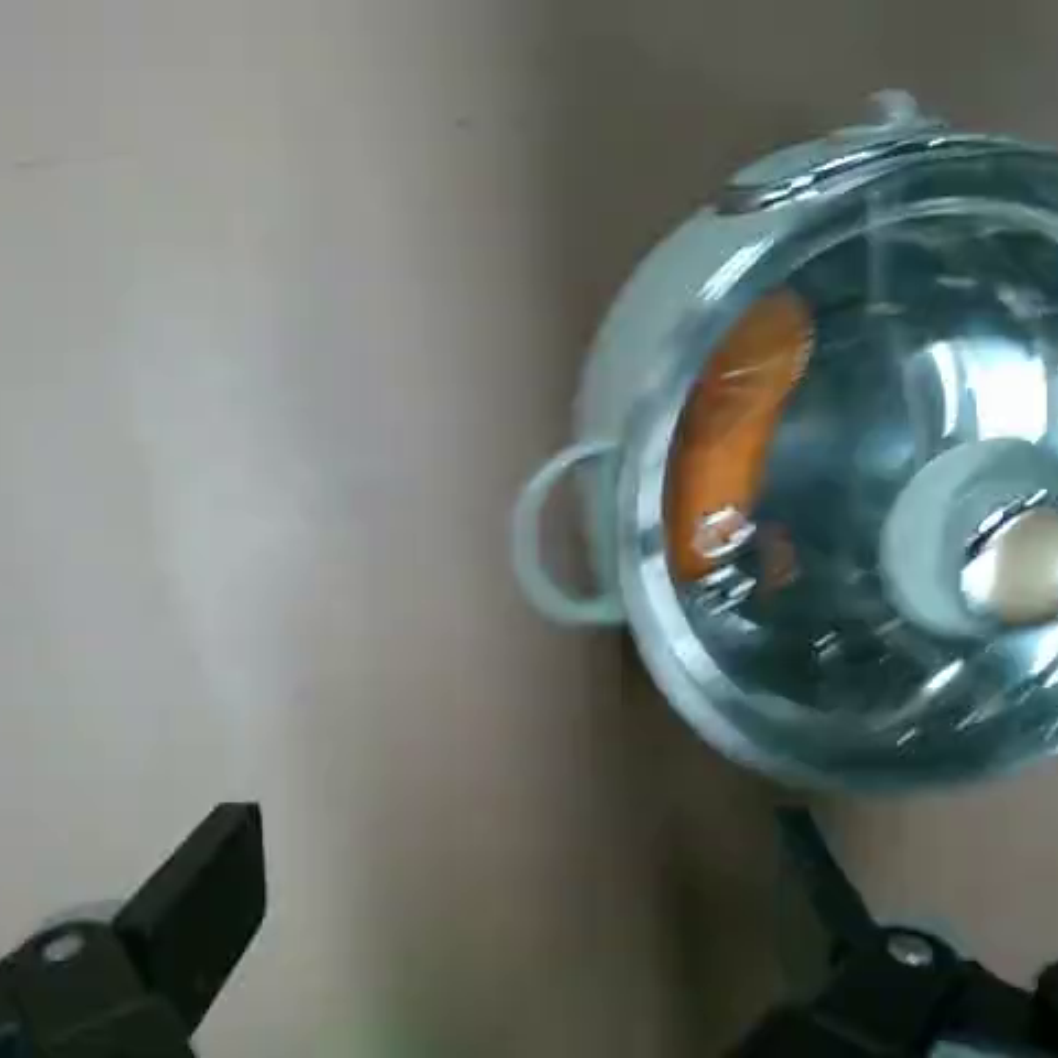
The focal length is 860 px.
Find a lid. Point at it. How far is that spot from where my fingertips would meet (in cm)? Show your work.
Where the fingertips would meet: at (520, 818), depth ≈ 15.6 cm
Lid: at (942, 472), depth ≈ 27.7 cm
Ahead = object depth - fingertip depth = 27.7 - 15.6 = 12.1 cm
Right of the fingertips ≈ 13.1 cm
Down from the fingertips ≈ -7.3 cm
Distance = √(ahead² + right² + down²) = √(12.1² + 13.1² + (-7.3)²) = 19.3 cm
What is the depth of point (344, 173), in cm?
37.8
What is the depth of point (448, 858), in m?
0.498
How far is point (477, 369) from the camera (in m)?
0.410
